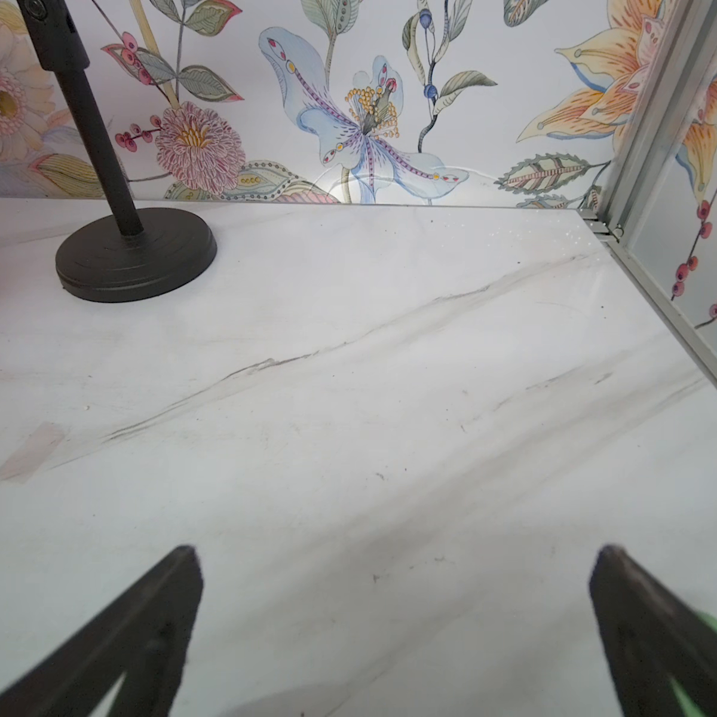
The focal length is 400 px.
Q1. How far apart are the fingertips and the black stand at pixel (x=138, y=252)? [mm]
A1. 307 mm.

